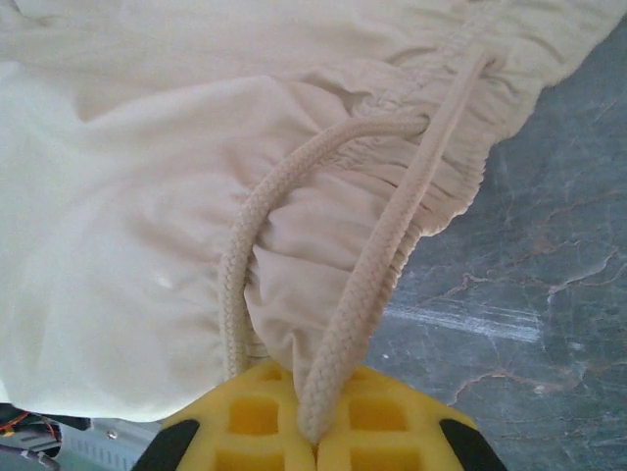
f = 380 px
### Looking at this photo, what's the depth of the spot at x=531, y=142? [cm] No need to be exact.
approx. 21 cm

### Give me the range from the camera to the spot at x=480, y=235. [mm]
approx. 231 mm

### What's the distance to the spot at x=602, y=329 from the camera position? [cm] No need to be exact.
approx. 22 cm

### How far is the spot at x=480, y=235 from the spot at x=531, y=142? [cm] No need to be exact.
approx. 6 cm

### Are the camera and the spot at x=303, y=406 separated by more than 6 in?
no

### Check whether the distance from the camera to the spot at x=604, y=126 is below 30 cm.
yes

